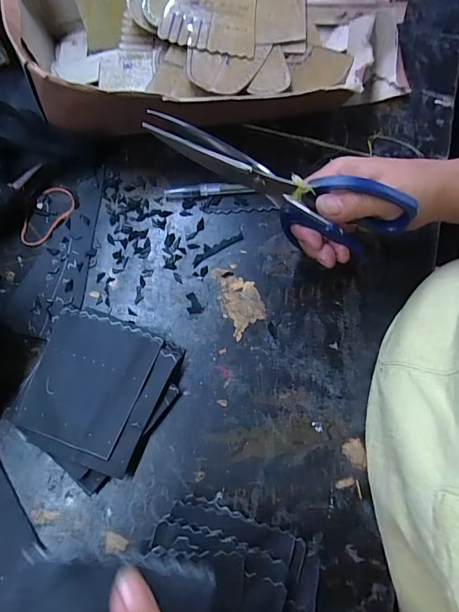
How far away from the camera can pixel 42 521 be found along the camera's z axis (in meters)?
0.291

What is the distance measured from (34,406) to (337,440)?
0.778 ft

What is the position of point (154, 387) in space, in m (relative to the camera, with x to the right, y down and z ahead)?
(-0.059, 0.064, 0.304)

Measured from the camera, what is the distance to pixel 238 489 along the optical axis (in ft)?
0.977

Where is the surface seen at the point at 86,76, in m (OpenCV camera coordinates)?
(-0.139, -0.222, 0.378)

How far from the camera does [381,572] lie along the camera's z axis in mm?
281

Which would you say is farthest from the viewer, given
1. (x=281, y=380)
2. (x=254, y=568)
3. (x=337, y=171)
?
(x=281, y=380)

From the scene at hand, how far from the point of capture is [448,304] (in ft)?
0.920

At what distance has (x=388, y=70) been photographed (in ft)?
1.290

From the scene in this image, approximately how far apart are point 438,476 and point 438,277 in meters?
0.172

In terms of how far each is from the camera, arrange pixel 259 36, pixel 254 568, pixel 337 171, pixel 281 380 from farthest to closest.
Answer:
pixel 259 36 > pixel 281 380 > pixel 337 171 > pixel 254 568

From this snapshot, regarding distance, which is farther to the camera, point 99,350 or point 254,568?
point 99,350

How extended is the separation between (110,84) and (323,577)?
45.8cm

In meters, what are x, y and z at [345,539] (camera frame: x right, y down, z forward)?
(0.086, 0.173, 0.288)

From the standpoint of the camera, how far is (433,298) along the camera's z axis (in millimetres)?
296

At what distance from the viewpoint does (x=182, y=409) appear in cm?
31.4

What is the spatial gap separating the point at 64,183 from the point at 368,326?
31.4 centimetres

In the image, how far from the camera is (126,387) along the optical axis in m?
0.302

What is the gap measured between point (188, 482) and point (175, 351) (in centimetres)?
10.1

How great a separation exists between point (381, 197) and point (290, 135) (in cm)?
16.8

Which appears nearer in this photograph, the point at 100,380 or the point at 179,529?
the point at 179,529

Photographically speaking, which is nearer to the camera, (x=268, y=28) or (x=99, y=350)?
(x=99, y=350)

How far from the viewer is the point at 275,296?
0.342 m
